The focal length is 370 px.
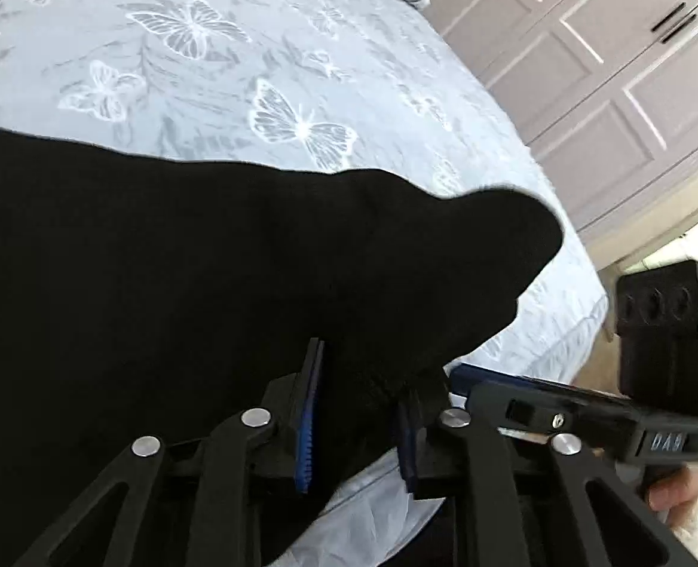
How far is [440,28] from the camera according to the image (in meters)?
1.469

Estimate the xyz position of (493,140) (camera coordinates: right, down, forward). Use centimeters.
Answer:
(26.9, -26.0, 60.8)

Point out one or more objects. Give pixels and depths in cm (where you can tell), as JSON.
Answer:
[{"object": "black pants", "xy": [118, 282], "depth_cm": 13.0}, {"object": "bed", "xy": [189, 43], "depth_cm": 27.3}, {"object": "mount", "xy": [667, 441]}]

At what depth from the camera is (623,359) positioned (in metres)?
0.181

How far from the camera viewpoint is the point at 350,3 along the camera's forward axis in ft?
1.863

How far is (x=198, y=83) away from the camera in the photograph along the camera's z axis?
259mm

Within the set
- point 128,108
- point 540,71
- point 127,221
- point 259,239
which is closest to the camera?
point 127,221

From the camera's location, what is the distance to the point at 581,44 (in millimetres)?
994

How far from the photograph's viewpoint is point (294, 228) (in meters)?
0.184

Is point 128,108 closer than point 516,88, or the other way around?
point 128,108

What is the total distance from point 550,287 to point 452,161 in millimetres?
227

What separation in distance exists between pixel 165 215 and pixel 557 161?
1.439m

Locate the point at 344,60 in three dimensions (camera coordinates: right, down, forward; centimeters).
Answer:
(-0.7, -29.0, 42.1)

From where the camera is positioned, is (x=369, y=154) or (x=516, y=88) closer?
(x=369, y=154)

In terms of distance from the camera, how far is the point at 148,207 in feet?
0.488

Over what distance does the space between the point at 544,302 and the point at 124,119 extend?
49.3cm

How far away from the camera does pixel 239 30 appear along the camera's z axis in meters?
0.327
